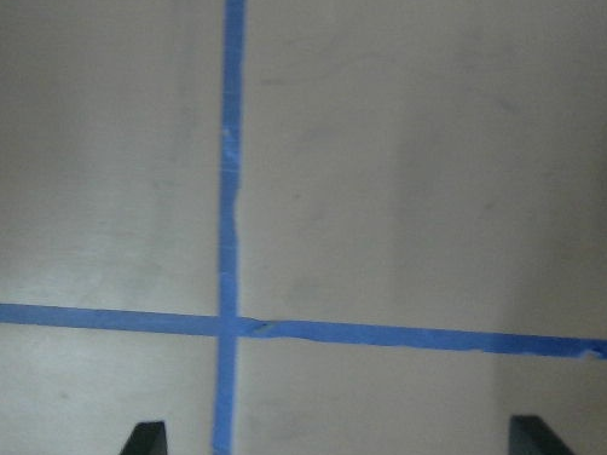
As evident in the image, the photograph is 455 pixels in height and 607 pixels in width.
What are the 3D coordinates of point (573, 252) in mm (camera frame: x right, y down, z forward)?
(129, 12, 272)

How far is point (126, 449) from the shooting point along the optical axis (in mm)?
128

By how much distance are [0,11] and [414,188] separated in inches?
8.48

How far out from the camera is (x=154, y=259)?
10.83 inches

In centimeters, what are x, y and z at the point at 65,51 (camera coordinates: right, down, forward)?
(-11.4, -8.4, 26.7)

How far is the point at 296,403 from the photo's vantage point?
11.03 inches

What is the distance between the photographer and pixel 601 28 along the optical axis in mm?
263

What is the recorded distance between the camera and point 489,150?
0.882 feet

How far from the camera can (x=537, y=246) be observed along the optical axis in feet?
0.89

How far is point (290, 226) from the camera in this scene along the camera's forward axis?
27.3 cm

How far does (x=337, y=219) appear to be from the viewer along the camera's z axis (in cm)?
27.2

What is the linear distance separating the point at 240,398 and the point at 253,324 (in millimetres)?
38

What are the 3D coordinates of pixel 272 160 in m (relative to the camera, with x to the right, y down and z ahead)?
(-0.015, -0.032, 0.270)

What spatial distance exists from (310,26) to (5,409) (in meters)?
0.24

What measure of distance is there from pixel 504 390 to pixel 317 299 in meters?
0.10

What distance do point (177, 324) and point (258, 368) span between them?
1.80 inches

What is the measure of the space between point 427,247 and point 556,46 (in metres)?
0.11

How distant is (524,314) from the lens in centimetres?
27.5
